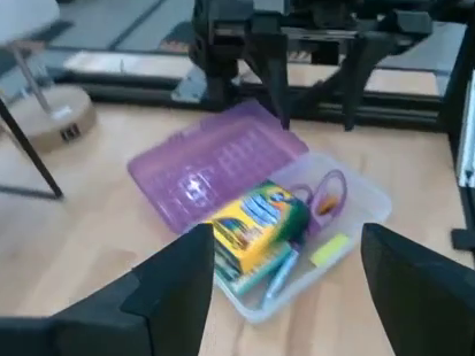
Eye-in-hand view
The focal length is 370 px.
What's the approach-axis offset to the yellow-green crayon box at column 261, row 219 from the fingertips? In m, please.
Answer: Close to 0.267 m.
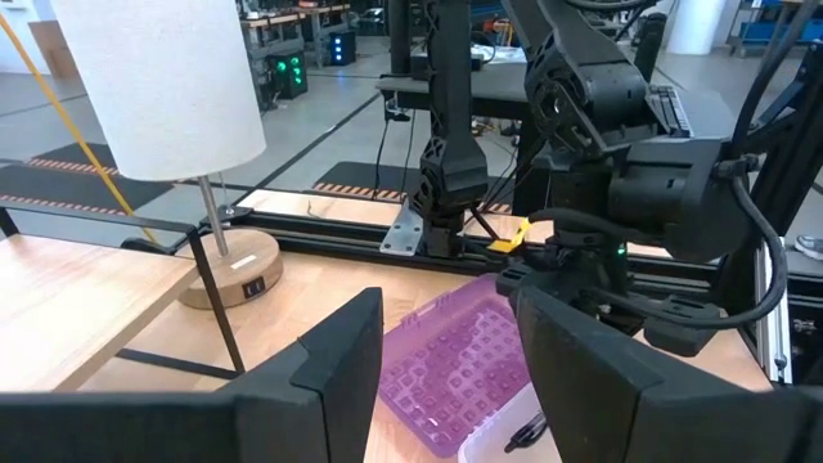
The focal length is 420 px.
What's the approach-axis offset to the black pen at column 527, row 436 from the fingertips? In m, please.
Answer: Close to 0.173 m.
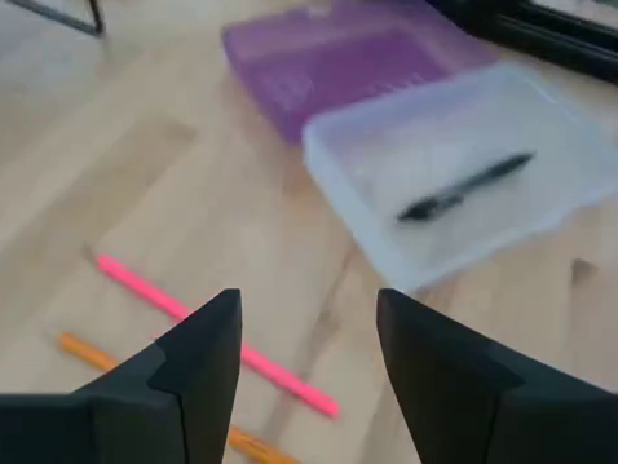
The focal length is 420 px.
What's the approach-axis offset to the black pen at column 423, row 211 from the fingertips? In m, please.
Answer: Close to 0.180 m.
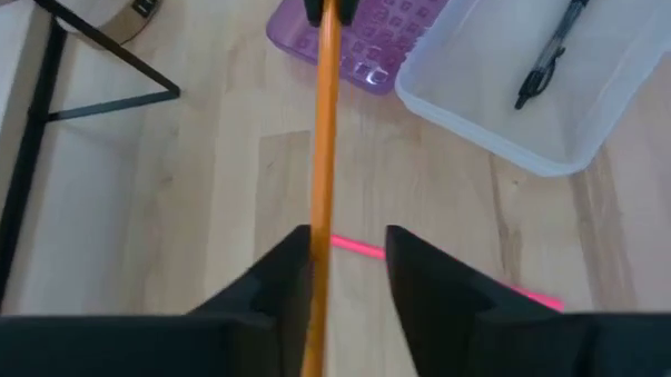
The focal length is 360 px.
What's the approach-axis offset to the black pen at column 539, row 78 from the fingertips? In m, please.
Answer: Close to 0.164 m.
